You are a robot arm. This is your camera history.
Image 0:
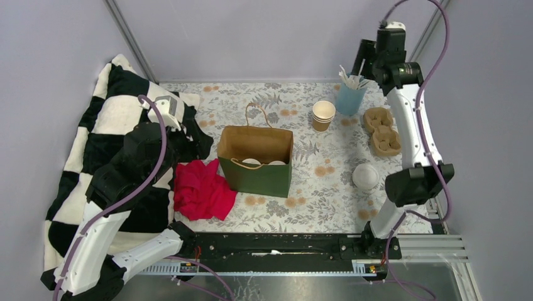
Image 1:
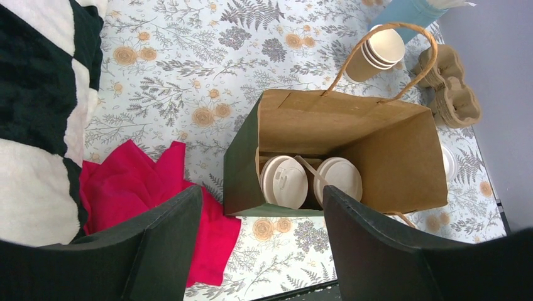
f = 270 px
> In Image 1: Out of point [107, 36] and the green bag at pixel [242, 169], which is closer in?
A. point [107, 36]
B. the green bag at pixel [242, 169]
B.
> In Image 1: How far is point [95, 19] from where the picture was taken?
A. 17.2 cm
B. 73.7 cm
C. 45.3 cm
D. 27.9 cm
C.
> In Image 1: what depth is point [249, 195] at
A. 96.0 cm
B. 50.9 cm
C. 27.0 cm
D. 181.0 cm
C.
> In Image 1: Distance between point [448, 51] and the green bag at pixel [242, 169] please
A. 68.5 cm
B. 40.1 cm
A.
